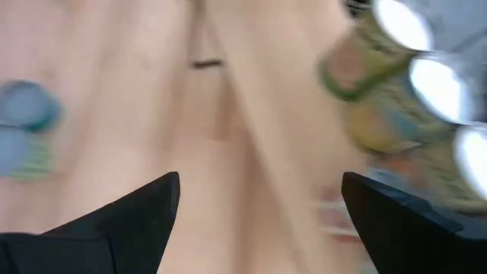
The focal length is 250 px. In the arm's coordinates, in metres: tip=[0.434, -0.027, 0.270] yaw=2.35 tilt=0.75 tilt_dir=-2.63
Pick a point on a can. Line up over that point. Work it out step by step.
Can: pixel (389, 35)
Going straight down, the gripper lands at: (202, 215)
Gap right in the image ≈ 0.131 m
Gap up in the image ≈ 0.139 m
Image right, in the arm's axes = (cos(yaw), sin(yaw)) = (cos(2.35), sin(2.35)) = (-0.703, 0.711)
Image up, in the arm's axes = (-sin(yaw), cos(yaw)) = (-0.711, -0.703)
Move = gap right × image right + gap up × image up = 0.131 × (-0.703, 0.711) + 0.139 × (-0.711, -0.703) = (-0.191, -0.005) m
Target = tip + move = (0.434, -0.027) + (-0.191, -0.005) = (0.243, -0.032) m
Length of the move = √((-0.191)² + (-0.005)²) = 0.191 m
Already lined up (within 0.02 m)? 0.191 ≥ 0.02, so no
